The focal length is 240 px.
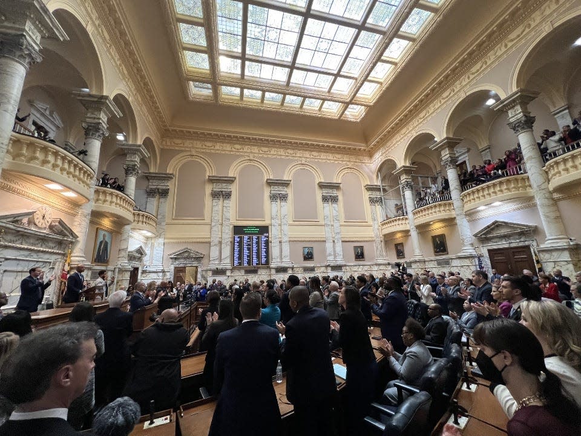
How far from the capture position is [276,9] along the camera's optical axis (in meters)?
8.99

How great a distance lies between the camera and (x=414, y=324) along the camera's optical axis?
2.44m

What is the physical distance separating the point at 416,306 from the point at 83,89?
12.6 meters

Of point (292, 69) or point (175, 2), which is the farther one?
point (292, 69)

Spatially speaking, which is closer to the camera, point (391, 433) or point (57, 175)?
point (391, 433)

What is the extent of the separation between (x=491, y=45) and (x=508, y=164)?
4.68 m

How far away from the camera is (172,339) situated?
2.32 meters

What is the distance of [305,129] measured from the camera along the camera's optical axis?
51.7 ft

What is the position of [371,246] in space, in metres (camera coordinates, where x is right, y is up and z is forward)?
(5.20, -1.85, 15.55)

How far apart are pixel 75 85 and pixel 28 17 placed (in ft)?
14.9

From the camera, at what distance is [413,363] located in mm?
2273

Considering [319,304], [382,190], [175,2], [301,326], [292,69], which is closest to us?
[301,326]

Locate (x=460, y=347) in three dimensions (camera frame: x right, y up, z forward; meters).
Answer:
(1.78, -1.36, 2.53)

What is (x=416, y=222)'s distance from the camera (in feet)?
42.1

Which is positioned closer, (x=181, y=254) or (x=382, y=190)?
(x=181, y=254)

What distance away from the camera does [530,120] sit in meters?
8.42

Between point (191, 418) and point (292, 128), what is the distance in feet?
50.9

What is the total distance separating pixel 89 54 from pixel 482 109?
15813 mm

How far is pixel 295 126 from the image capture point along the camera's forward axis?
15.5 meters

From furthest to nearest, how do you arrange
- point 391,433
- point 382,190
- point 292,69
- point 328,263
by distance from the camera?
point 382,190 > point 328,263 > point 292,69 > point 391,433

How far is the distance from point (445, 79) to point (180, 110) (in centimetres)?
1371

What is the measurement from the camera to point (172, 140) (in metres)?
14.0

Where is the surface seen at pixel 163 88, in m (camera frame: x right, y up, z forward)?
(-6.25, 6.34, 11.85)
